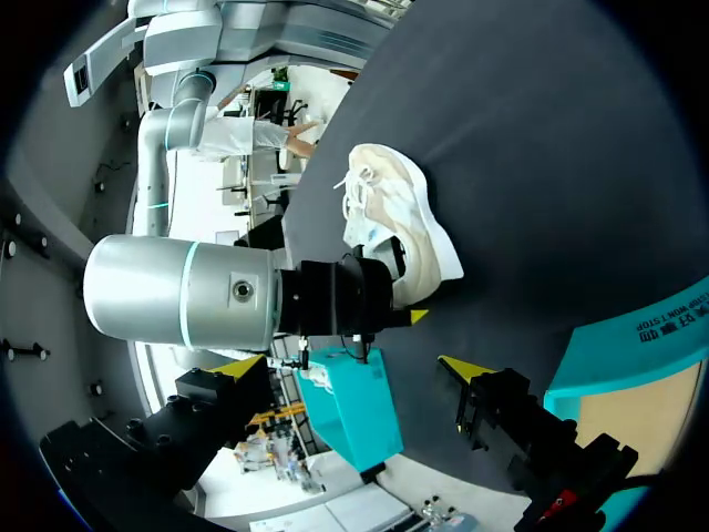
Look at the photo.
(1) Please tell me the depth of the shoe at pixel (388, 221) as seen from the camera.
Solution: 29.6cm
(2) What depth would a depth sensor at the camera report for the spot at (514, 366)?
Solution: 24.5cm
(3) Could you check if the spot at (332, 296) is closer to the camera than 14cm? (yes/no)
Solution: No
